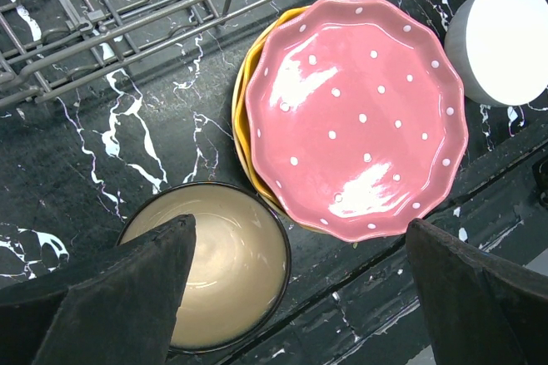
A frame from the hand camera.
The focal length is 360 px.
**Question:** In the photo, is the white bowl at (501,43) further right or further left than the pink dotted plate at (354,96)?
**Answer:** right

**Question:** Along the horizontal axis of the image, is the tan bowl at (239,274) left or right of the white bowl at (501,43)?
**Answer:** left

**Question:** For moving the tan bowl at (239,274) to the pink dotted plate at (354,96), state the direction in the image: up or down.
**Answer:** up

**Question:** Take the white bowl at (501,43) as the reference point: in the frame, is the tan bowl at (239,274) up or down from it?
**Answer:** down

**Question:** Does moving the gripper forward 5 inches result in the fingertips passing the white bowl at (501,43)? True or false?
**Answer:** False.

